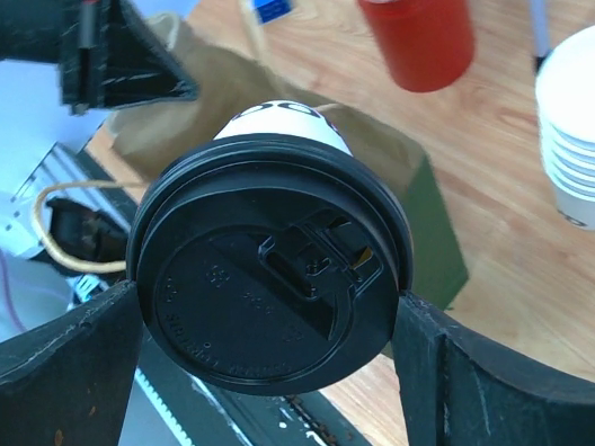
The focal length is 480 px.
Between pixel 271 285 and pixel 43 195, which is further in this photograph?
pixel 43 195

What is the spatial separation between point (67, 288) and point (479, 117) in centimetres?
62.6

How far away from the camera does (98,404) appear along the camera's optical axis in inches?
4.30

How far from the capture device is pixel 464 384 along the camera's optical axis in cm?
8.4

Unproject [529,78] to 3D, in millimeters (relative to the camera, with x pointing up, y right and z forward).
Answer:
(158, 253, 537)

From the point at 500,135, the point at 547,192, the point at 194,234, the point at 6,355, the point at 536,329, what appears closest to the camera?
the point at 6,355

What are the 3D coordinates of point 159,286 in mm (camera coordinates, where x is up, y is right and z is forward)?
(-18, -40, 138)

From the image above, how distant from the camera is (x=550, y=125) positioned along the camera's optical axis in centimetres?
32.0

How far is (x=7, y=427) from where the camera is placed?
2.92 inches

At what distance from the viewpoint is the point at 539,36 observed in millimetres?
495

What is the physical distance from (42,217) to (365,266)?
542 mm

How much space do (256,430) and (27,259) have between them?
33.9 centimetres

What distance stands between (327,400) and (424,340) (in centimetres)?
43.9

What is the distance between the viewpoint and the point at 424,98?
0.583 meters

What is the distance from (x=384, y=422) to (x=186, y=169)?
0.422 m

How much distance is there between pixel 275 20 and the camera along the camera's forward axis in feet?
2.403

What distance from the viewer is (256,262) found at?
0.439 ft

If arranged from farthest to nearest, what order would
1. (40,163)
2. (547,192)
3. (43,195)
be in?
(40,163) > (43,195) > (547,192)

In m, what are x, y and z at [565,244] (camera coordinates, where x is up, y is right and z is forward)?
(-0.021, 0.255, 0.465)

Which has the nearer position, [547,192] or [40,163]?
[547,192]

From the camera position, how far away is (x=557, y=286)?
45.5cm

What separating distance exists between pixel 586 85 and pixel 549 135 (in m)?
0.039
